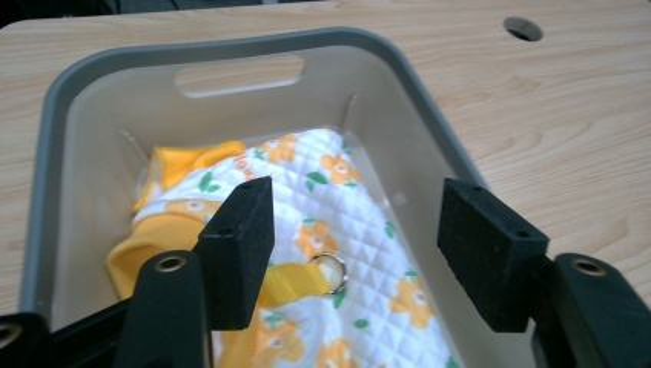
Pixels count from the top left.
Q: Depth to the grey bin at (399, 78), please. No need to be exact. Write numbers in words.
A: two hundred ten millimetres
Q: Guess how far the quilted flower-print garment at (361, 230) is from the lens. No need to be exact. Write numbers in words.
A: one hundred ninety-seven millimetres
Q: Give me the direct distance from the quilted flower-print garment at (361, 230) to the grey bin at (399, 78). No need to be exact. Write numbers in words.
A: ninety-eight millimetres
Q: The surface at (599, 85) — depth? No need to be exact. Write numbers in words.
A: three hundred sixty-three millimetres
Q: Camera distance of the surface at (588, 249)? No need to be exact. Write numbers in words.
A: two hundred fifty-four millimetres
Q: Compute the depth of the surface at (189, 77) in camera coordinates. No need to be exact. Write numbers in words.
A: two hundred eighty-five millimetres
